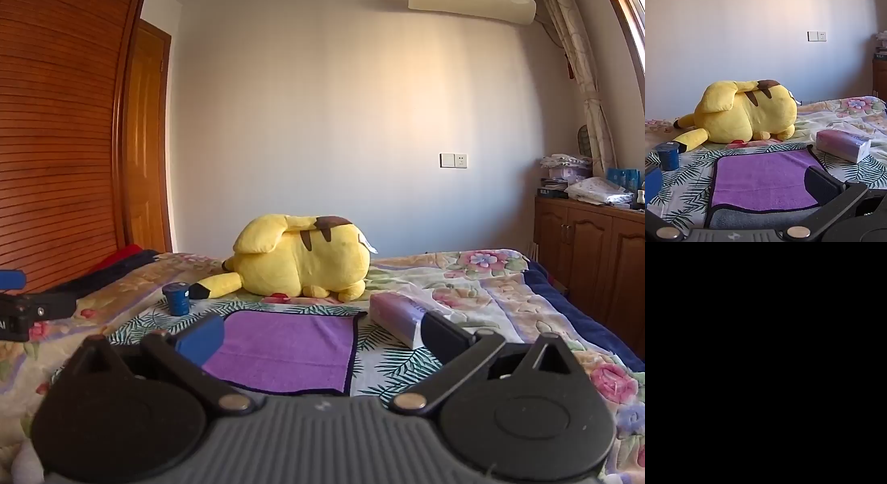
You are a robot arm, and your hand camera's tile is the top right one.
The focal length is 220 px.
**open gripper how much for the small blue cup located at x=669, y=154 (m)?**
Approx. 0.056 m

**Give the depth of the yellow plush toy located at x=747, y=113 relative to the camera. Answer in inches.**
Approx. 30.8 in

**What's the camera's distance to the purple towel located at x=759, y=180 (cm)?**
Approx. 50.4 cm

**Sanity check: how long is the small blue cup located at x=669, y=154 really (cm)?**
Approx. 8.1 cm

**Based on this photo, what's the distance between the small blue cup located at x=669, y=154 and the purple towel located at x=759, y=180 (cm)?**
Approx. 24.3 cm

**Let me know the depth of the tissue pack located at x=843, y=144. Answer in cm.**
Approx. 55.4 cm

